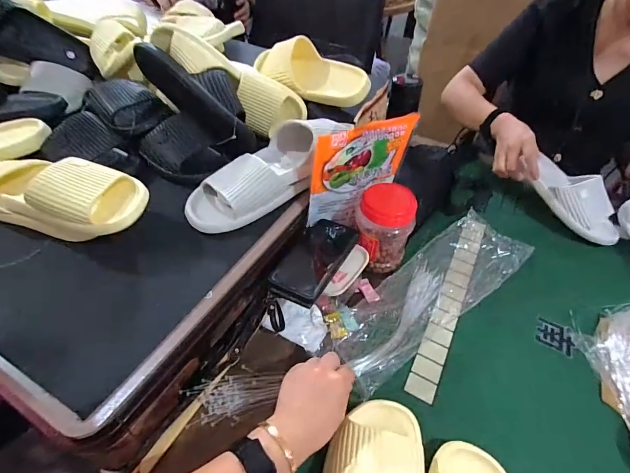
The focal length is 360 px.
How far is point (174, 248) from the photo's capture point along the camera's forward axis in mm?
495

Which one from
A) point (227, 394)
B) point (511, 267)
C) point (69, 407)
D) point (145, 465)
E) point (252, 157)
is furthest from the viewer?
point (511, 267)

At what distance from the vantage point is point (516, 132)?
0.730 m

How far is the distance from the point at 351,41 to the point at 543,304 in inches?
41.31

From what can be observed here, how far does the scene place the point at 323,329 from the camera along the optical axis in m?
0.539

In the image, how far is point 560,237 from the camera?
2.375 ft

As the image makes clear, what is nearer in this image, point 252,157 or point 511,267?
point 252,157

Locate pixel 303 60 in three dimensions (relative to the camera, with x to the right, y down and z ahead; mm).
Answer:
(-21, -327, 669)

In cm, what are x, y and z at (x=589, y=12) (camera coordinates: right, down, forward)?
(62.5, -50.8, 81.7)

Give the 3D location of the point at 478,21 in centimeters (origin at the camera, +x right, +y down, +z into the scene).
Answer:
(77.2, -101.4, 169.2)

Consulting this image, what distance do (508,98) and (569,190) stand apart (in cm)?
42.9

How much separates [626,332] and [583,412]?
150 mm

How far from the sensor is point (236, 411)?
1.492ft

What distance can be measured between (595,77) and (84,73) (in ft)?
3.860

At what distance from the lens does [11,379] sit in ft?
1.204

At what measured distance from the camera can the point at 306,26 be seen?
1.283 metres

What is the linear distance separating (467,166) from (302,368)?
0.643m

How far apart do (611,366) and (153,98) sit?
855 mm

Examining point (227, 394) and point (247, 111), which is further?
point (247, 111)

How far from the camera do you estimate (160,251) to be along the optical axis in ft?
1.596

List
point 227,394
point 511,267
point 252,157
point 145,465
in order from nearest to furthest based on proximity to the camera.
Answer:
point 145,465, point 227,394, point 252,157, point 511,267

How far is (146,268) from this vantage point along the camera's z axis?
1.539ft

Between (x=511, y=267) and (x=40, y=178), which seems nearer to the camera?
(x=40, y=178)
